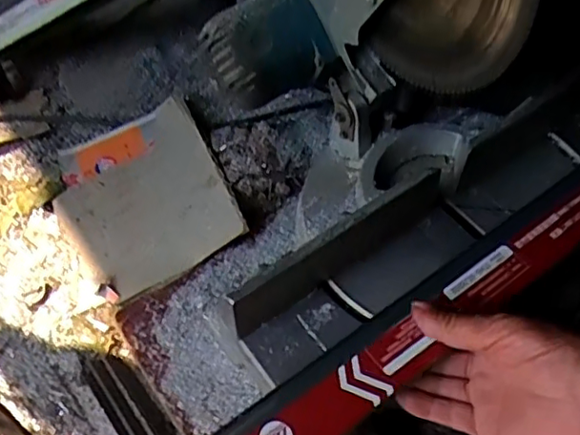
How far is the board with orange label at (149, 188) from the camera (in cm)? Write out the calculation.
Edges: (68, 240), (217, 165)
Real size ~ 19.2 cm
Size in pixels = sqrt((217 - 68)**2 + (240 - 165)**2) = 167 px
Focal length ~ 610 px
Depth = focal length * real size / size in pixels = 610 * 19.2 / 167 = 70.1 cm
